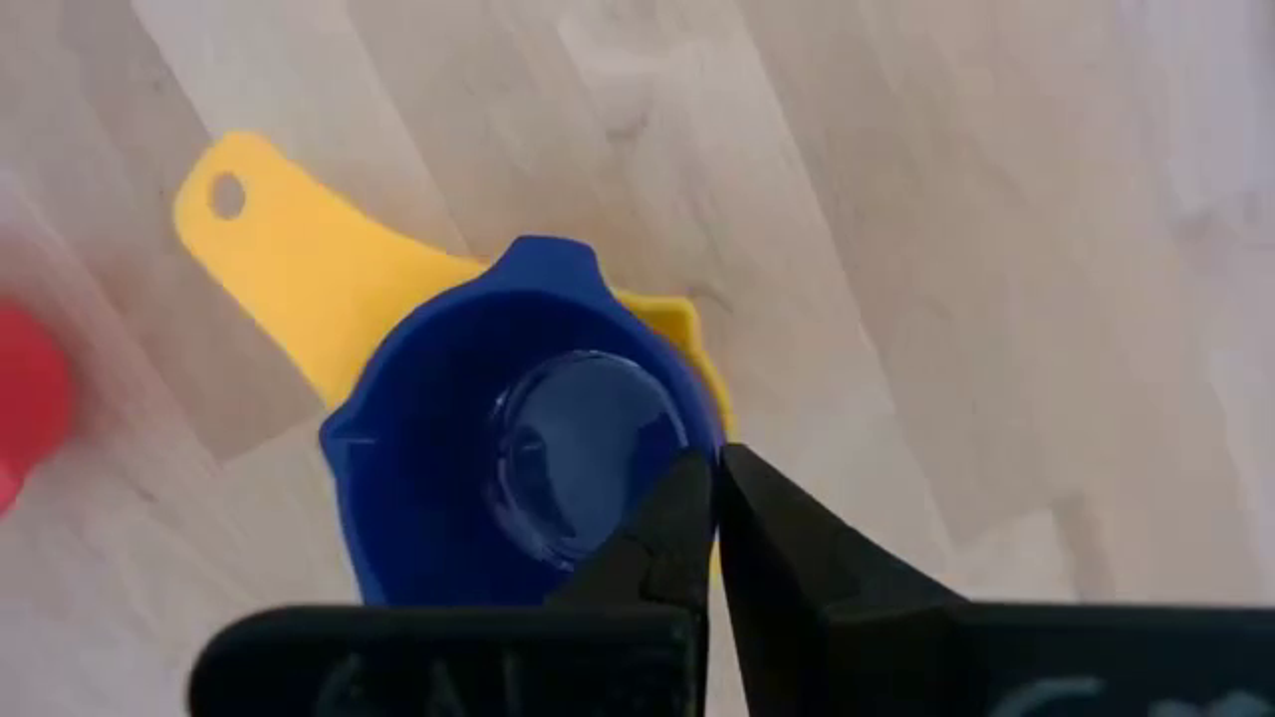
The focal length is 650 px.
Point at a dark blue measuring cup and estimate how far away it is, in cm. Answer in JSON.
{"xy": [514, 421], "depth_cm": 14.2}
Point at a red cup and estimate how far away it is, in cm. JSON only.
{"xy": [36, 395], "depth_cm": 15.5}
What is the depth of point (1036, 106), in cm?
17.4
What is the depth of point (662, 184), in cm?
17.3
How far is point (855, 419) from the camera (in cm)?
19.0
